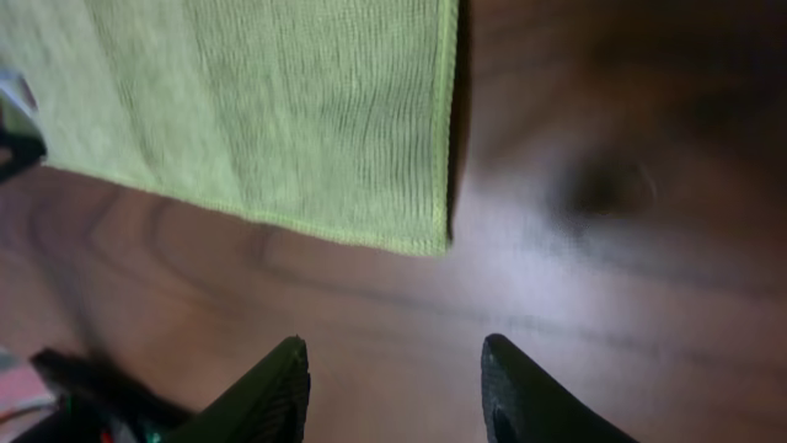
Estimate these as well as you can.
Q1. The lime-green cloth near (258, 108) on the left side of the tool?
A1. Yes.

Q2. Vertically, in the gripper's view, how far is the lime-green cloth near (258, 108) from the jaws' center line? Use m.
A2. Up 0.047 m.

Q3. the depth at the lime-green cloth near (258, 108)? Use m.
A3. Around 0.148 m.

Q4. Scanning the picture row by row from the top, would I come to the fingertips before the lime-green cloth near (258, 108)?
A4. No.

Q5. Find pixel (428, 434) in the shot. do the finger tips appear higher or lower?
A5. Higher.

